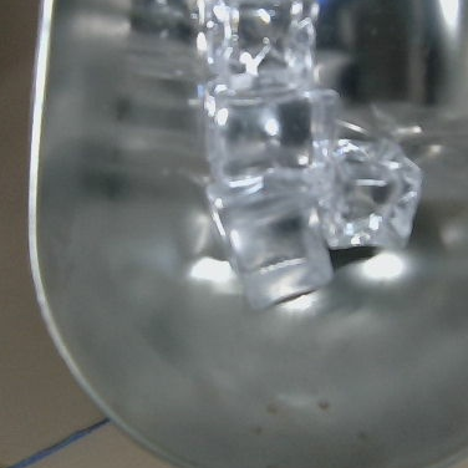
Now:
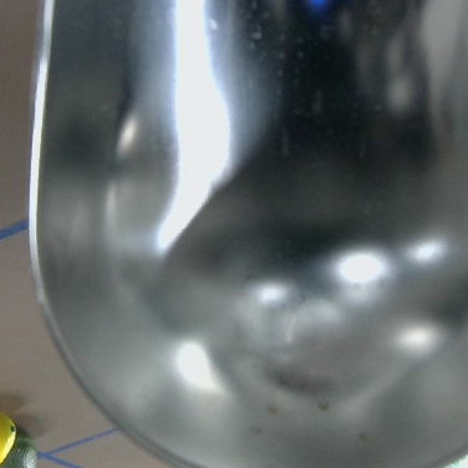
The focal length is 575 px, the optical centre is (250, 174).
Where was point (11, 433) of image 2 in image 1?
out of view
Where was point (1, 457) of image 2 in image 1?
out of view
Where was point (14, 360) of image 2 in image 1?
out of view
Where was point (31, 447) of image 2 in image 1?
out of view
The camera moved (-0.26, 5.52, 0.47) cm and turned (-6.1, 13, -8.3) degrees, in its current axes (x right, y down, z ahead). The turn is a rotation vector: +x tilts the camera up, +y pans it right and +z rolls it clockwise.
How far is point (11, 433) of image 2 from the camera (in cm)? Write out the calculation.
Same point in image 1: out of view, so can't triangulate
Estimated depth ≈ 60.5 cm
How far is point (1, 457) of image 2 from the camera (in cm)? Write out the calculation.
Same point in image 1: out of view, so can't triangulate
Estimated depth ≈ 59.6 cm
